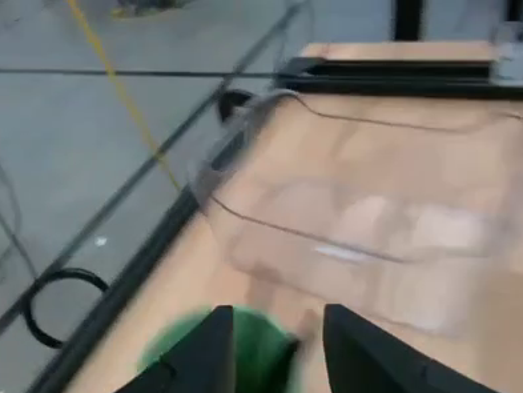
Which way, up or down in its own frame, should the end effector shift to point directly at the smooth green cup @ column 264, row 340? Down
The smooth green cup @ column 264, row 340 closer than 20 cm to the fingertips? Yes
